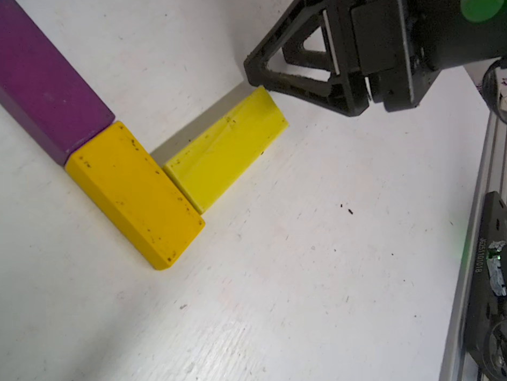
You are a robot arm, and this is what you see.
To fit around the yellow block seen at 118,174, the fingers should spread 0.031 metres.
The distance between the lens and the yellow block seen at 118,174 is 0.155 metres.
